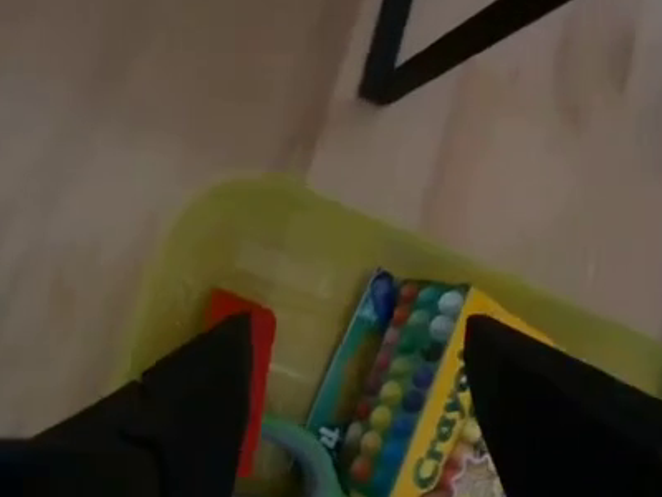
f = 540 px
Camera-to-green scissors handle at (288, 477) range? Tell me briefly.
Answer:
I'd estimate 167 mm.
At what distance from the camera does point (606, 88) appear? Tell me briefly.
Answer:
The depth is 256 mm.
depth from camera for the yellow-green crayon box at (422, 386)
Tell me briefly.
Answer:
Estimated at 163 mm.
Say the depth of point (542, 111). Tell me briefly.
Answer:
Roughly 236 mm from the viewpoint.
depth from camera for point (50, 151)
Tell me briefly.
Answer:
It's roughly 147 mm from the lens.
